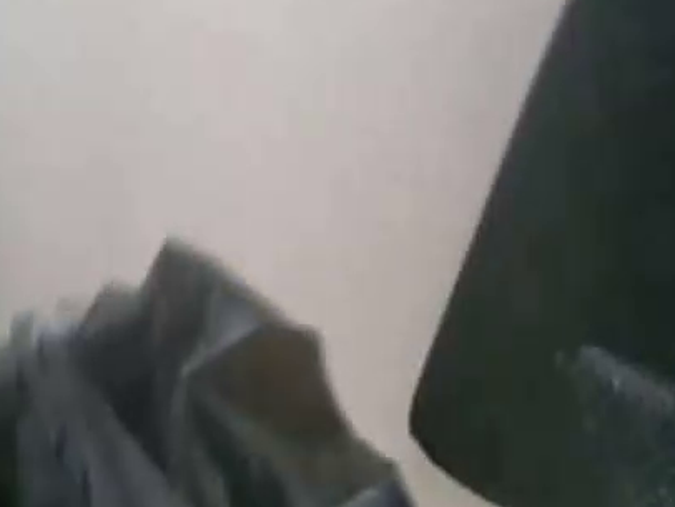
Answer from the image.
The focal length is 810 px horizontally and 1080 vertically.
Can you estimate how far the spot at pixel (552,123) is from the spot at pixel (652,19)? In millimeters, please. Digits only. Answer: 42
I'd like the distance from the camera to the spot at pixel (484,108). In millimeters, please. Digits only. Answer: 433
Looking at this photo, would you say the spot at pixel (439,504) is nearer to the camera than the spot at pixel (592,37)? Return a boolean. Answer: false
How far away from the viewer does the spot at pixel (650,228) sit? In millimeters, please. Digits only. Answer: 346
